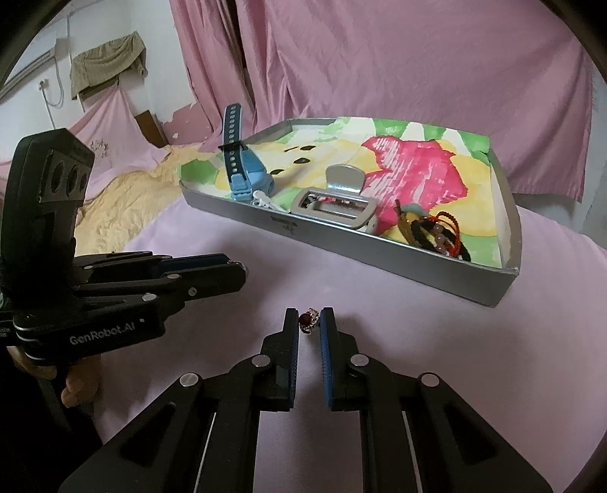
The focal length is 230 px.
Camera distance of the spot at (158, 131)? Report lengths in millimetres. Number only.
1798

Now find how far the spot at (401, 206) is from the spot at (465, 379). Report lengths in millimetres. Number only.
128

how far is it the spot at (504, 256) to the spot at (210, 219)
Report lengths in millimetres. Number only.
270

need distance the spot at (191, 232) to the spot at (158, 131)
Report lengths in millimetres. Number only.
2456

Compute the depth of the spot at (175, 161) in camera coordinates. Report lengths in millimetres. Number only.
1511

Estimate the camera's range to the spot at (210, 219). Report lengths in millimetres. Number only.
234

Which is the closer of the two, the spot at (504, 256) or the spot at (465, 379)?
spot at (465, 379)

